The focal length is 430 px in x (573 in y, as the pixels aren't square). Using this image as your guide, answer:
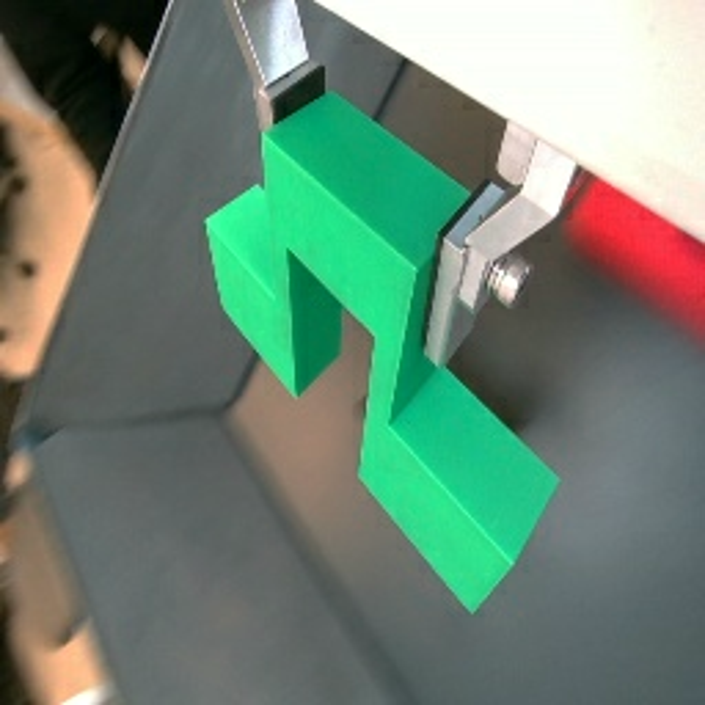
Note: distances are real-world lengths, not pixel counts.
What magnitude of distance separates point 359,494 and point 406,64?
34.4cm

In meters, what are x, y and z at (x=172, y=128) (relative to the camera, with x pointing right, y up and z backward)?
(-0.176, 0.172, -0.436)

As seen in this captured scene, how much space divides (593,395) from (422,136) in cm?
24.5

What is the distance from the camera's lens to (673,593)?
0.320 metres

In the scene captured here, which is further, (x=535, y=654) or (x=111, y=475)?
(x=111, y=475)

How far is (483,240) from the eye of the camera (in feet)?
0.327

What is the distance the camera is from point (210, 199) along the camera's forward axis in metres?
0.467

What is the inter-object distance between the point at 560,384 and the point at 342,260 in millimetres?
301

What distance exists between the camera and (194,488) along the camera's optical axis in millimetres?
501

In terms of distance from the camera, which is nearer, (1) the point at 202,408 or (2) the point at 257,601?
(2) the point at 257,601

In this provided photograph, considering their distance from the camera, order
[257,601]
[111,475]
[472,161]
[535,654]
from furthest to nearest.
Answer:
[111,475] → [257,601] → [472,161] → [535,654]

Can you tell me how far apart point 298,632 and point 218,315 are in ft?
0.905

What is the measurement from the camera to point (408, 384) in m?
0.147

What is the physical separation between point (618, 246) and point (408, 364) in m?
0.247

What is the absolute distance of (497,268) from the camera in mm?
102

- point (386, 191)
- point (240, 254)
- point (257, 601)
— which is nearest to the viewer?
point (386, 191)

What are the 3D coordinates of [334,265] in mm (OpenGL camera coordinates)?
(-3, 20, -135)

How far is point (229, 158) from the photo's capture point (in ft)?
1.494

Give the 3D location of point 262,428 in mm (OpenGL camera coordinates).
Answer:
(-99, -69, -522)

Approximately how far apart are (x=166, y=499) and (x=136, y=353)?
0.439 feet

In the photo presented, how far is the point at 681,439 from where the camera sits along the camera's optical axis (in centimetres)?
32.2

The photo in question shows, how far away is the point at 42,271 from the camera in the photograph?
6.510 feet

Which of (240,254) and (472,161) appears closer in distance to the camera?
(240,254)
